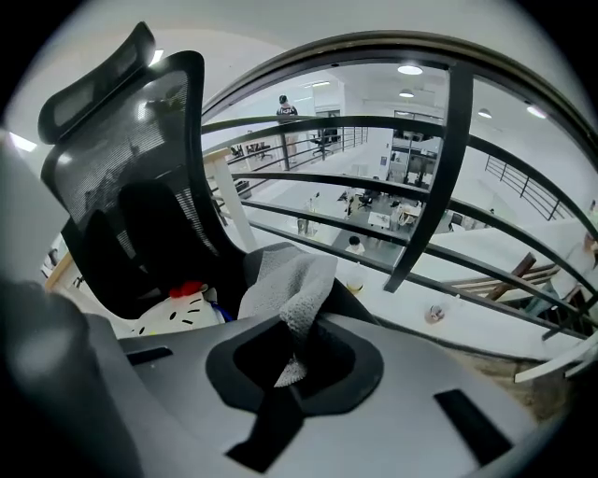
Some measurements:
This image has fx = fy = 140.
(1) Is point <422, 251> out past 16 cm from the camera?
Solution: Yes.
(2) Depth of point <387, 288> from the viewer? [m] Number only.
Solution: 0.603
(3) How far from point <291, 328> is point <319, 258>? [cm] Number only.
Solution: 6.6
